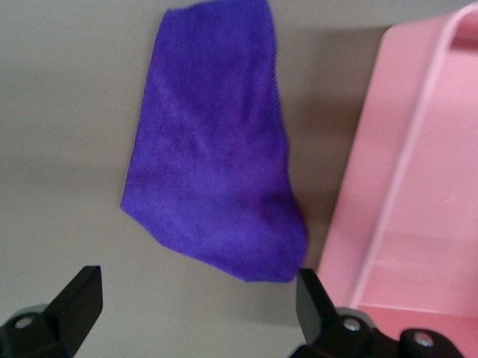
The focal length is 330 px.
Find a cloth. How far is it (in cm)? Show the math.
Position in the image: (215, 162)
Edges: (180, 9), (220, 269)
Apparent size = √((220 − 180)² + (269 − 9)²) = 263 px
Real size ≈ 26.3 cm
Distance = focal length × real size / apparent size = 330 × 26.3 / 263 = 33.0 cm
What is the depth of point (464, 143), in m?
0.31
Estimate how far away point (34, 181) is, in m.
0.33
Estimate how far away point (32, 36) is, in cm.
28.1
